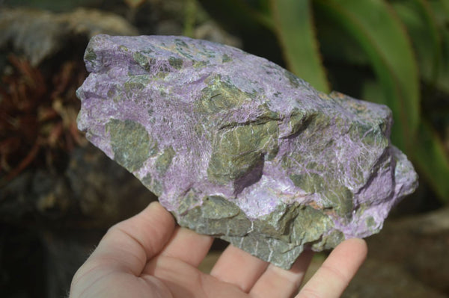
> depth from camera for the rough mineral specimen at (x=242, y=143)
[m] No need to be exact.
Close to 0.29 m.
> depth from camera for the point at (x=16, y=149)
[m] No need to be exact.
Close to 0.41 m.
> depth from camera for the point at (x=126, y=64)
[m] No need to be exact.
Close to 0.31 m.
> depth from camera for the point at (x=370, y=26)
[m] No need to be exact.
Close to 0.41 m.
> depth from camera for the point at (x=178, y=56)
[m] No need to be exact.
Close to 0.30 m.
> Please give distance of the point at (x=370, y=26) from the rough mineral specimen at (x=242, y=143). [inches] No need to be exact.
Straight line: 7 in.
